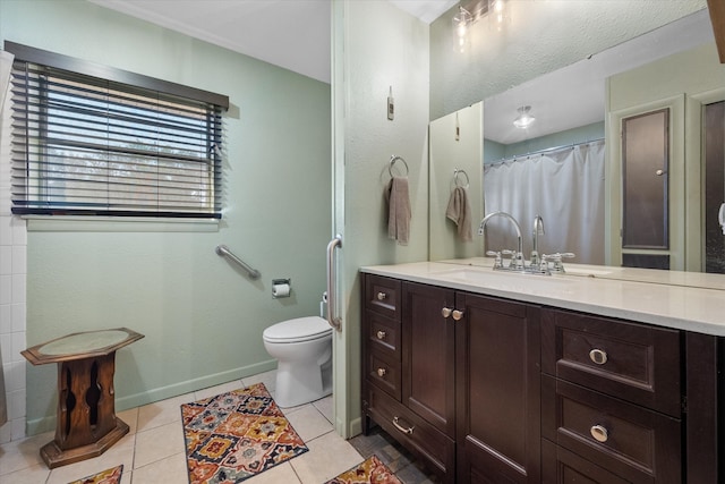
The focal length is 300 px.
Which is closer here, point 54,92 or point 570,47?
point 570,47

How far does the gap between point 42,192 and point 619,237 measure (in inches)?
111

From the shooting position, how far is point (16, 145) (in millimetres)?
1570

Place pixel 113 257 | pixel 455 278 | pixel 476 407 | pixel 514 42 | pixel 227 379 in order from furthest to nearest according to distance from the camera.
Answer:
pixel 227 379 → pixel 113 257 → pixel 514 42 → pixel 455 278 → pixel 476 407

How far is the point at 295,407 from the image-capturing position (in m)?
1.90

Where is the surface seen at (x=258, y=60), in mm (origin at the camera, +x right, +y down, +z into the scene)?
(-787, -1377, 2293)

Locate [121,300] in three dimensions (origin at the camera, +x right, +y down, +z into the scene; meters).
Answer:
(-1.47, 0.36, 1.85)

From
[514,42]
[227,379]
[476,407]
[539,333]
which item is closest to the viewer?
[539,333]

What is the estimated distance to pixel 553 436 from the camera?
860 mm

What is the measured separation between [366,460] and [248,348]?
126cm

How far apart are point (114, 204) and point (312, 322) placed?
1.42 m

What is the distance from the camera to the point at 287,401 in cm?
191

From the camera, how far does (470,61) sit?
1.73 m

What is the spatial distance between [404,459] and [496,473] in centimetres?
56

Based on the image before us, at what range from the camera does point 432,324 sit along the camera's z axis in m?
1.24

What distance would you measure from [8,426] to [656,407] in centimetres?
272

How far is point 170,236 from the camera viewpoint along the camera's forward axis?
6.51 ft

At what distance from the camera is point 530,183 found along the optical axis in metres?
1.53

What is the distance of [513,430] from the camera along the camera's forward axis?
0.96 m

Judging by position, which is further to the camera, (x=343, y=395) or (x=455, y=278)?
(x=343, y=395)

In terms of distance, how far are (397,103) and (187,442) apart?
2.17 m

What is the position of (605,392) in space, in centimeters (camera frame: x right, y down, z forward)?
(61, 38, 76)

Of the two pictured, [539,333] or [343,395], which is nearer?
[539,333]
